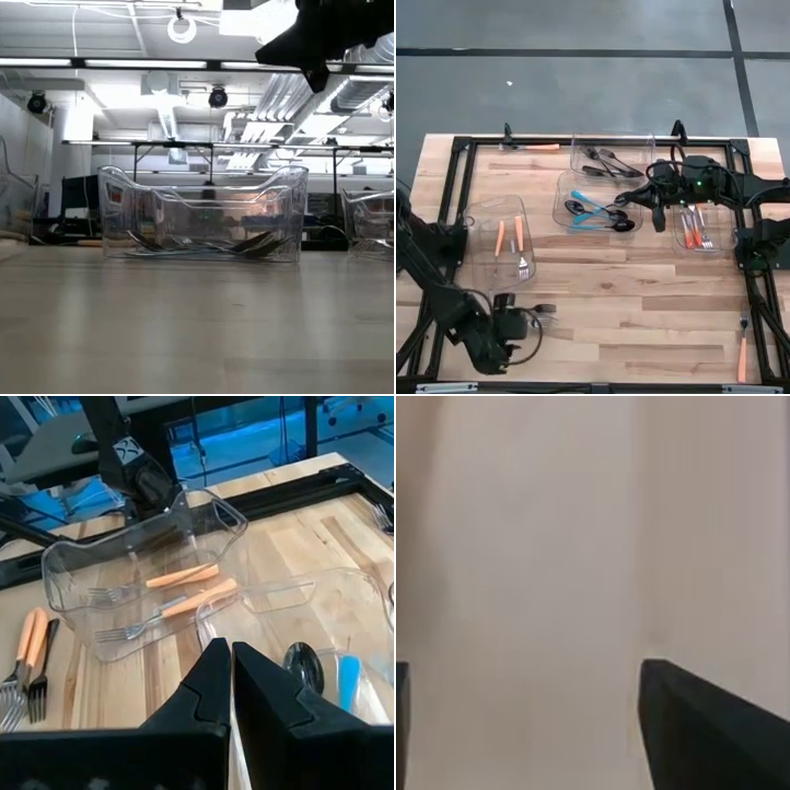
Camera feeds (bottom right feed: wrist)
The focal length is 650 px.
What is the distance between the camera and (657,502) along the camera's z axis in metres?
0.201

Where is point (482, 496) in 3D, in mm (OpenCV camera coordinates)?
(-32, -28, 182)

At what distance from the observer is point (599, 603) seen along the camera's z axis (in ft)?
0.631

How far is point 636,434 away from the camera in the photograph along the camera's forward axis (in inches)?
7.86

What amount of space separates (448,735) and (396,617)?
3.5 cm

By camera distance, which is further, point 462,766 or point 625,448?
point 625,448

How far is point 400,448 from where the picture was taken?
17.5 centimetres

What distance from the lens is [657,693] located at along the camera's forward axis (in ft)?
0.330

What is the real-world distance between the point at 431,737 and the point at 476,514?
6.4 centimetres

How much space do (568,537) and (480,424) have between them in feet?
0.137

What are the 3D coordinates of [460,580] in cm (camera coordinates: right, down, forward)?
(-3.8, -0.4, 17.9)

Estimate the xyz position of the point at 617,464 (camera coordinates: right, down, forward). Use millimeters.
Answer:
(7, -39, 197)

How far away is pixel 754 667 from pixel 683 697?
120 mm

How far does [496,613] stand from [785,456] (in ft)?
0.346

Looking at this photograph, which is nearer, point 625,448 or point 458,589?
point 458,589

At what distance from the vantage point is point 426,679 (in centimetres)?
17.4

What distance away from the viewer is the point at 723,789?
8.3 cm

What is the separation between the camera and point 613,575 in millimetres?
194

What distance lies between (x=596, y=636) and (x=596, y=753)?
1.32 inches

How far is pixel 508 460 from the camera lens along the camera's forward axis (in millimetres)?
186
